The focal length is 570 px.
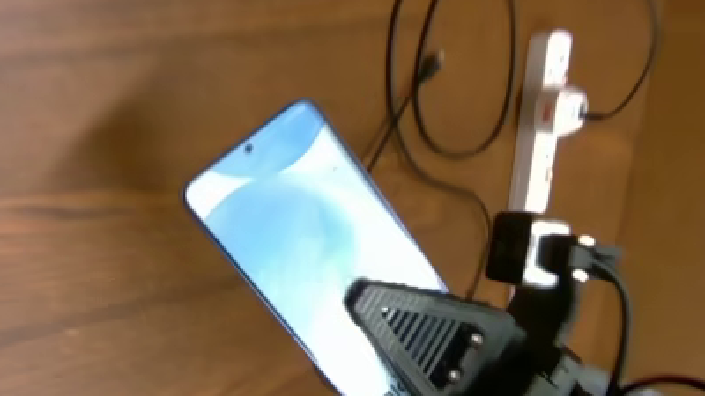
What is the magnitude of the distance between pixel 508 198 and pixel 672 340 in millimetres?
523

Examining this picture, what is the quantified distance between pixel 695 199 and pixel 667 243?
0.282 ft

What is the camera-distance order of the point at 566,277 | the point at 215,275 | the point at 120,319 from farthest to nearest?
1. the point at 215,275
2. the point at 120,319
3. the point at 566,277

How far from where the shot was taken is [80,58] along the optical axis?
0.309 metres

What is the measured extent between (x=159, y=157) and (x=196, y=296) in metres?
0.100

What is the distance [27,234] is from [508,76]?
487mm

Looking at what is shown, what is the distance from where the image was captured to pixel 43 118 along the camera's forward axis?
0.301 metres

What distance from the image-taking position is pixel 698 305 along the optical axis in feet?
3.026

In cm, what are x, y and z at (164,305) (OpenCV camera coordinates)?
(-12.3, 7.1, 37.4)

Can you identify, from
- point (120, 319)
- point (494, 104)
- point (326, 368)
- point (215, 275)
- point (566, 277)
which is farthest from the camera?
point (494, 104)

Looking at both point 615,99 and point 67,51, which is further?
point 615,99

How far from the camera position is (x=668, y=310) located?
3.139 ft

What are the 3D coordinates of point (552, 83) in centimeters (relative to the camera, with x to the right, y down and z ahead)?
(22.1, -12.5, 64.0)

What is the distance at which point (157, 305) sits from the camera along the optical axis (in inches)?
14.59

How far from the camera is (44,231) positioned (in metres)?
0.312

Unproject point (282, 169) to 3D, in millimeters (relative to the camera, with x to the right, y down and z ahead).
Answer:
(-31, -12, 261)

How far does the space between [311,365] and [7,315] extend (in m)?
0.252

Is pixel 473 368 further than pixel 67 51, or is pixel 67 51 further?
pixel 67 51

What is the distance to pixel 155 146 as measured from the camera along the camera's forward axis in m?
0.349

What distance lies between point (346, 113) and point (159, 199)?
0.546ft

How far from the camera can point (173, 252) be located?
14.63 inches

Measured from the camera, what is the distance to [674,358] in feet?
3.147

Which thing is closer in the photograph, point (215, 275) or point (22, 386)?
point (22, 386)
